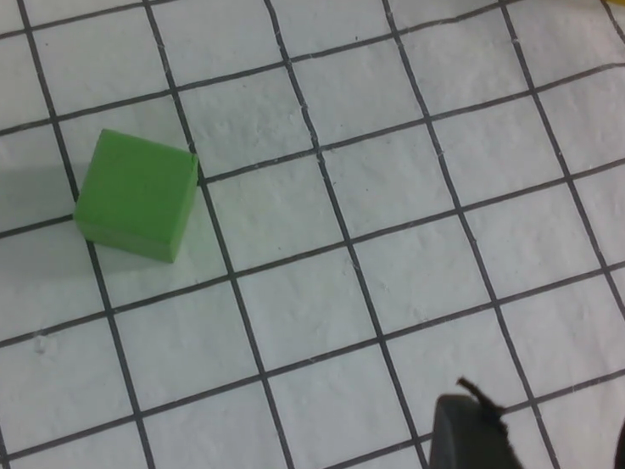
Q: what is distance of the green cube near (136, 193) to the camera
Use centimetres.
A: About 25.9 centimetres
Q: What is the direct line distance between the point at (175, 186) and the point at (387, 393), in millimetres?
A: About 113 millimetres
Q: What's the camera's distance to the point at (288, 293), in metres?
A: About 0.296 metres
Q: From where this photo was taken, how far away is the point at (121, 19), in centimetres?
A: About 31.3 centimetres
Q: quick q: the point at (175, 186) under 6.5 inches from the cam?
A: No
